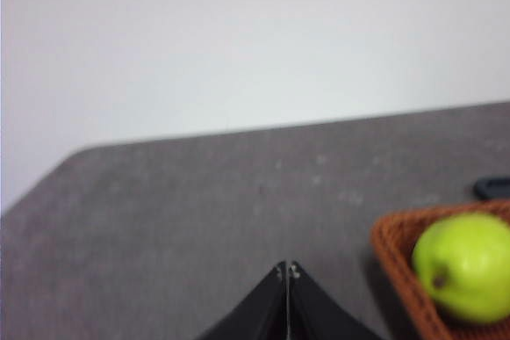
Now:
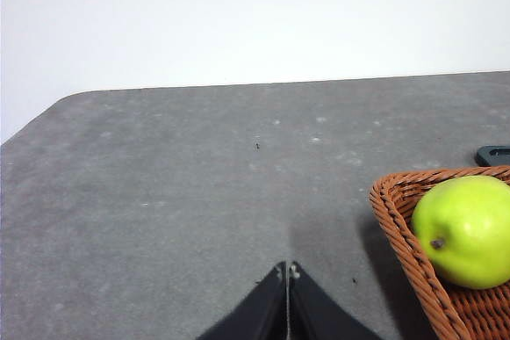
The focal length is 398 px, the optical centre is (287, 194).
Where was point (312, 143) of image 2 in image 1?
[313, 184]
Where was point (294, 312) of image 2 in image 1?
on the gripper
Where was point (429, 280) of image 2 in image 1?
[431, 319]
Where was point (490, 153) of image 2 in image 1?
[487, 185]
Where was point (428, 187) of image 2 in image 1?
[426, 226]
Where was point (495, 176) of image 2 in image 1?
[491, 211]
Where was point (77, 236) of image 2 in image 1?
[89, 289]
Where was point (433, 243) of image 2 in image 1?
[433, 281]
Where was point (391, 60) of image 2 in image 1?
[386, 99]
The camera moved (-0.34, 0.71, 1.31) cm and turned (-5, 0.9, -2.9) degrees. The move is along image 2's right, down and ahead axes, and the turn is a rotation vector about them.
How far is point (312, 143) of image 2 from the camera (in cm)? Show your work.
Same point in image 1: (313, 184)
Lens distortion: small
Corrected for the turn = (313, 184) rotated by (5, -0.9, 2.9) degrees = (308, 150)
Disparity in y = 150 - 143 = 7 px, too small to triangulate
Depth by eye ≈ 50.8 cm
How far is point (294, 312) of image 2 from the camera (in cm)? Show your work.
Same point in image 1: it moves with the camera, so can't triangulate
Depth by eye ≈ 10.7 cm
